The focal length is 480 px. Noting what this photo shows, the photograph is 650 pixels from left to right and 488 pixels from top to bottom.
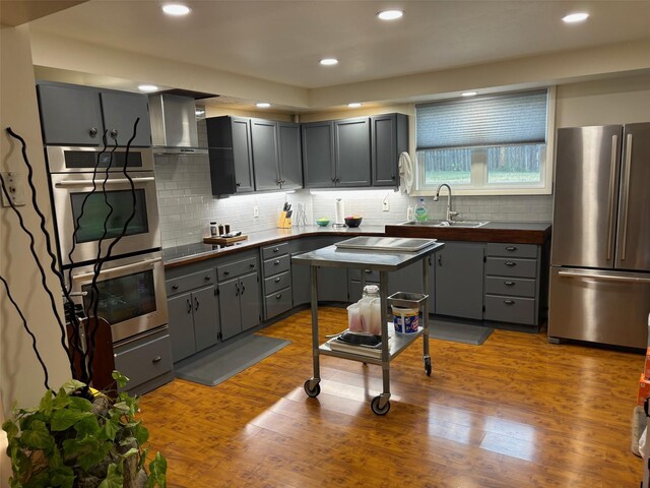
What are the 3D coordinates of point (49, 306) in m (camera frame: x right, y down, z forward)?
(-0.99, 0.23, 1.72)

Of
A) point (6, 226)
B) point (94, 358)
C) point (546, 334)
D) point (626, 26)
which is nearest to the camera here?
point (6, 226)

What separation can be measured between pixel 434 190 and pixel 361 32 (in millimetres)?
2443

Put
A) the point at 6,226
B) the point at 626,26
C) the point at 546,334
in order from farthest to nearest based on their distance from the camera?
the point at 546,334 > the point at 626,26 > the point at 6,226

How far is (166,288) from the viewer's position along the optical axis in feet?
11.8

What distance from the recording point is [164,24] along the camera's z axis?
2.86m

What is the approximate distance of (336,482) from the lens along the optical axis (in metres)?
2.36

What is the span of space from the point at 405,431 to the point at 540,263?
2191mm

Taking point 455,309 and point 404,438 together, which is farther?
point 455,309

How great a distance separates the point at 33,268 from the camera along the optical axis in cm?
167

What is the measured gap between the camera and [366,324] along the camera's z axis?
3275 millimetres

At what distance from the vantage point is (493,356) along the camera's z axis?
3840 mm

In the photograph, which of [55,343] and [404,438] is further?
[404,438]

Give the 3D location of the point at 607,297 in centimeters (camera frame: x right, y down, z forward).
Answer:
(223, 42, 377)

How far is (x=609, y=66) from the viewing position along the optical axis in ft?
12.5

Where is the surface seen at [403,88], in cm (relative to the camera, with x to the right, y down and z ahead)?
(79, -155, 478)

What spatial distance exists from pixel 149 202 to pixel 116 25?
1.12m

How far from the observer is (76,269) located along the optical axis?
2.93m

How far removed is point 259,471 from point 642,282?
309 centimetres

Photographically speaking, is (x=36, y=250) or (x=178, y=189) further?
(x=178, y=189)

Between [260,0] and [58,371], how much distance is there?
6.67ft

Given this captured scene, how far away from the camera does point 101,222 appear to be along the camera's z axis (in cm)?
308

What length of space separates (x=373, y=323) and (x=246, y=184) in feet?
7.36
